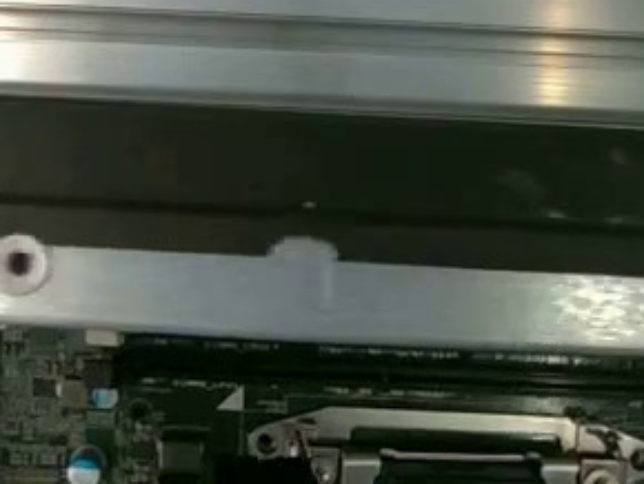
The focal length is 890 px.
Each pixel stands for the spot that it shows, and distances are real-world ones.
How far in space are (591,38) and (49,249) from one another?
0.219 m

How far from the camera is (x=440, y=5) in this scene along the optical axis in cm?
25.1

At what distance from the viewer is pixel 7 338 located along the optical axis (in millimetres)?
215

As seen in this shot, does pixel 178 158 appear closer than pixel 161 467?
Yes

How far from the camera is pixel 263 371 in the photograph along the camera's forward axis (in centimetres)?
22.4

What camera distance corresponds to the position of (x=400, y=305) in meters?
0.074

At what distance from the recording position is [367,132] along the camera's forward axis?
0.234 ft

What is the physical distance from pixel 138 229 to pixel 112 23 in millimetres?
183

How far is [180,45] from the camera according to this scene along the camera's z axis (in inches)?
9.48

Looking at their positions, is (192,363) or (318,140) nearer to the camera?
(318,140)

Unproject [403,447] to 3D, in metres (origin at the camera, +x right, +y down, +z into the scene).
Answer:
(0.019, 0.050, 0.228)

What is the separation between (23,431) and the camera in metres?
0.217

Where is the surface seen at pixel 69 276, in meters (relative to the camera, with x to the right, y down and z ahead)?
(-0.020, 0.003, 0.070)

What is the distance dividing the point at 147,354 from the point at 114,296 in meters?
0.152

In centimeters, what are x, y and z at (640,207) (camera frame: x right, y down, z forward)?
(2.6, -0.3, 7.5)

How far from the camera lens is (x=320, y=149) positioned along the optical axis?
71 millimetres

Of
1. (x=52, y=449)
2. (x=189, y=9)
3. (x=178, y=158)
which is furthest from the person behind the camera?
(x=189, y=9)

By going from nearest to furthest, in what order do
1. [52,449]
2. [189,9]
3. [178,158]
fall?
[178,158]
[52,449]
[189,9]

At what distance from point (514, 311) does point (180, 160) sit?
0.030 m

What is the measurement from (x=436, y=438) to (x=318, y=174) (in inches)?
6.66

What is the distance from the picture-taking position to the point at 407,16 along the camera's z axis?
9.83 inches

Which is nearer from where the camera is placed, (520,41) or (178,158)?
(178,158)
